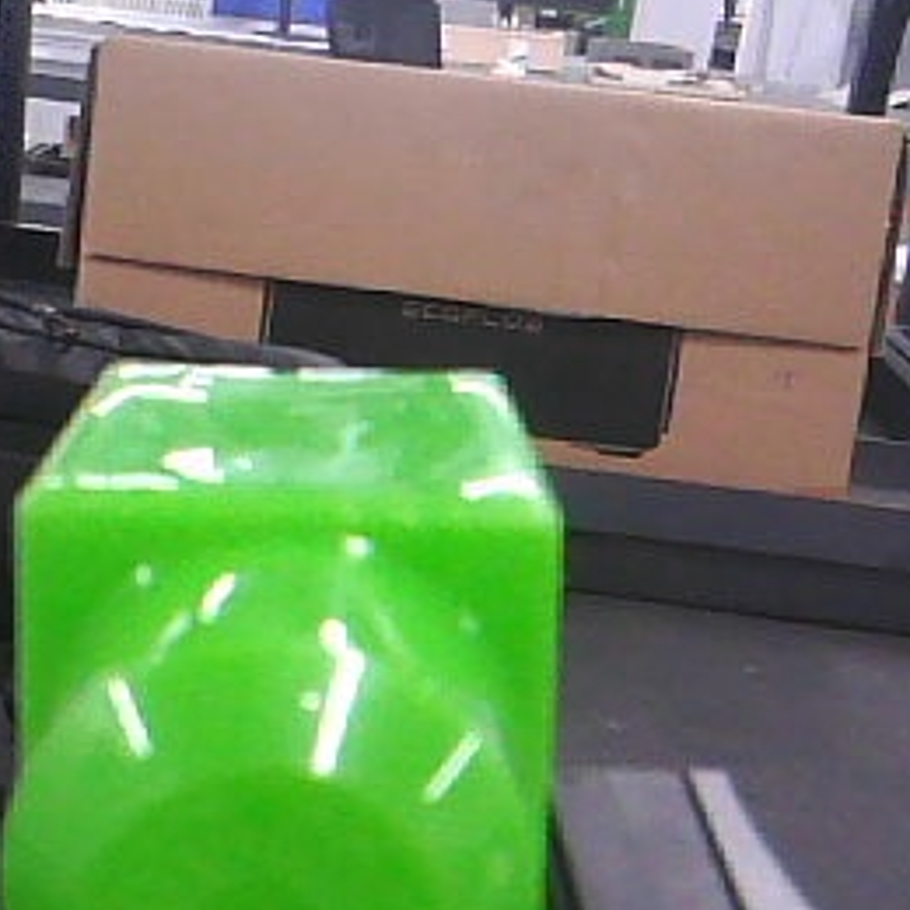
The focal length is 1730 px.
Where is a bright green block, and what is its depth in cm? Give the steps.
Position in the image: (285, 579)
Edges: (3, 832), (545, 858)
Span in the image = √((545 - 3)² + (858 - 832)²) = 543 px
Physical span ≈ 2.7 cm
Depth = focal length · physical span / span in the image = 1730 · 2.7 / 543 = 8.6 cm
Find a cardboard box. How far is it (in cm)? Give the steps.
Position in the image: (666, 264)
Edges: (77, 218), (876, 310)
Span in the image = √((876 - 77)² + (310 - 218)²) = 804 px
Physical span ≈ 45.2 cm
Depth = focal length · physical span / span in the image = 1730 · 45.2 / 804 = 97.3 cm
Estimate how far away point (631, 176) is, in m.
0.956
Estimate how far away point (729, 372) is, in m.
0.976
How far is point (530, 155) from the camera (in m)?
0.956
